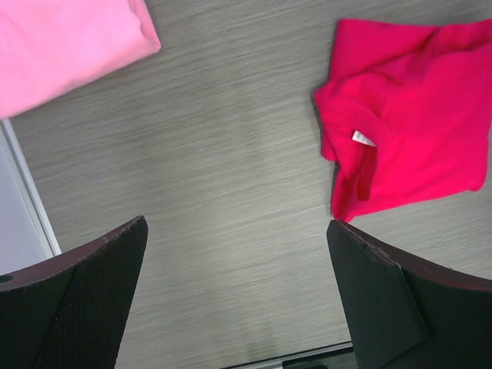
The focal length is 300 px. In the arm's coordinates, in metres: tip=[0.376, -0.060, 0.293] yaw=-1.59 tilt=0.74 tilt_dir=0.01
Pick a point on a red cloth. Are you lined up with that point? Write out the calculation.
Red cloth: at (409, 86)
Spot straight below the gripper: (247, 171)
Error right in the picture: about 0.197 m
Error up in the picture: about 0.109 m
Picture right, in the arm's axes = (cos(yaw), sin(yaw)) = (cos(-1.59), sin(-1.59)) = (-0.019, -1.000)
Picture up, in the arm's axes = (-sin(yaw), cos(yaw)) = (1.000, -0.019)
Move = error right * picture right + error up * picture up = 0.197 * (-0.019, -1.000) + 0.109 * (1.000, -0.019) = (0.105, -0.199) m
New position = tip + move = (0.376, -0.060) + (0.105, -0.199) = (0.481, -0.259) m
Length of the move = sqrt(0.105^2 + (-0.199)^2) = 0.225 m
Lined up (within 0.02 m)? 0.225 >= 0.02, so no
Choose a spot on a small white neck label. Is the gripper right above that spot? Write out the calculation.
Small white neck label: at (359, 137)
Spot straight below the gripper: (247, 171)
Error right in the picture: about 0.143 m
Error up in the picture: about 0.047 m
Picture right, in the arm's axes = (cos(yaw), sin(yaw)) = (cos(-1.59), sin(-1.59)) = (-0.019, -1.000)
Picture up, in the arm's axes = (-sin(yaw), cos(yaw)) = (1.000, -0.019)
Move = error right * picture right + error up * picture up = 0.143 * (-0.019, -1.000) + 0.047 * (1.000, -0.019) = (0.044, -0.144) m
New position = tip + move = (0.376, -0.060) + (0.044, -0.144) = (0.420, -0.204) m
Length of the move = sqrt(0.044^2 + (-0.144)^2) = 0.151 m
Lined up (within 0.02 m)? 0.151 >= 0.02, so no
